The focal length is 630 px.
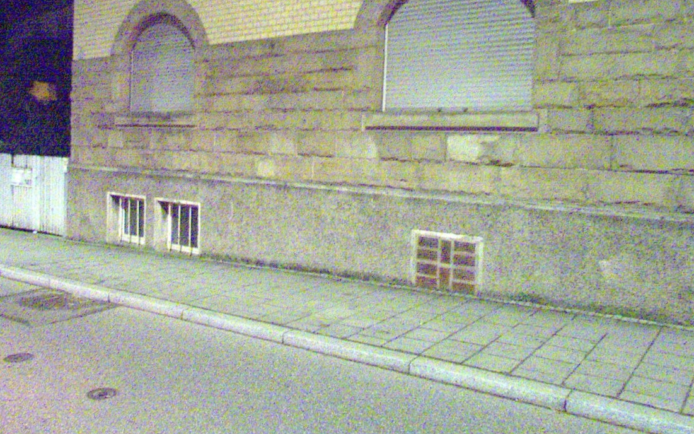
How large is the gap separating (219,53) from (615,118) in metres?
4.88

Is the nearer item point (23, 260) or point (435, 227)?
point (435, 227)

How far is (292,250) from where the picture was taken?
768 centimetres

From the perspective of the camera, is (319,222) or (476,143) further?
(319,222)

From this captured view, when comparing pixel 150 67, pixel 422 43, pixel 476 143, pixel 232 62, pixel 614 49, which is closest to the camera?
pixel 614 49

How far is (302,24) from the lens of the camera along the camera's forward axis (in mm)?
7494

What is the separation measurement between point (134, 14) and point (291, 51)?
3.24m

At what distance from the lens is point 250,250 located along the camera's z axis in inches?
319

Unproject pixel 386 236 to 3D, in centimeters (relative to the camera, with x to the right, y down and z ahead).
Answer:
(41, 20, 702)

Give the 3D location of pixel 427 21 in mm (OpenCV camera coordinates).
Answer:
(856, -2057, 6841)

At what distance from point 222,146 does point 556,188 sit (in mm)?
4236

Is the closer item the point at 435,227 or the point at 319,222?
the point at 435,227

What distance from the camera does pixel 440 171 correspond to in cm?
668

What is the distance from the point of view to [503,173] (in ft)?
20.8

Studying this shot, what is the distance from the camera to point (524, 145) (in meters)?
6.23

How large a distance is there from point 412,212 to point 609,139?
196cm

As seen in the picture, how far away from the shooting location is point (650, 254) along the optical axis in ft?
18.6

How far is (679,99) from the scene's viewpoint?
552 cm

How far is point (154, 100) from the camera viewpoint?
30.8 feet

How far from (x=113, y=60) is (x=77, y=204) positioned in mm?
2487

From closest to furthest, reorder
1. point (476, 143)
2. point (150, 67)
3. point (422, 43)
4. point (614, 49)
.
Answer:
point (614, 49)
point (476, 143)
point (422, 43)
point (150, 67)

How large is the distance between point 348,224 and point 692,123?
335 centimetres

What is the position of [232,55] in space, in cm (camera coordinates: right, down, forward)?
(-151, -207, 810)
